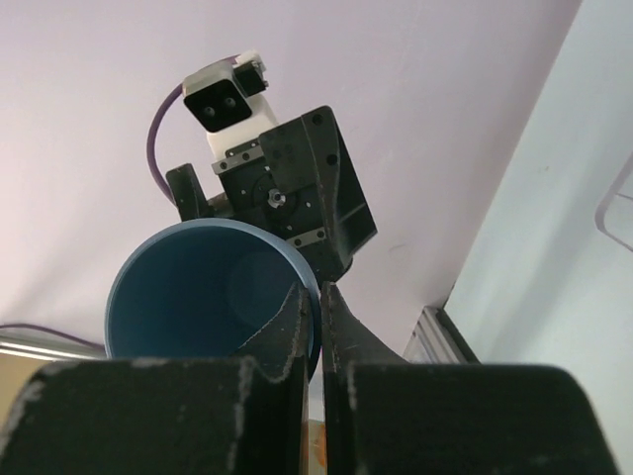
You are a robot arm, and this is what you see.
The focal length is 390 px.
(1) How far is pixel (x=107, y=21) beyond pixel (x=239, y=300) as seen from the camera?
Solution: 0.445 metres
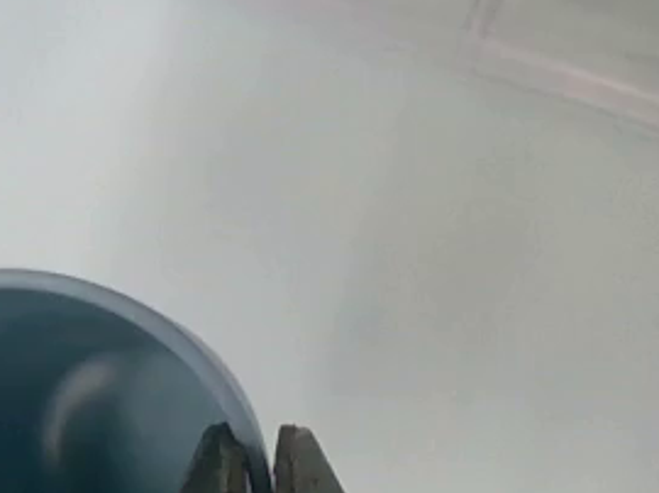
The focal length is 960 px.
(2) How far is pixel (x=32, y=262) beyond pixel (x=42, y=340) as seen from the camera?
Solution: 0.308 metres
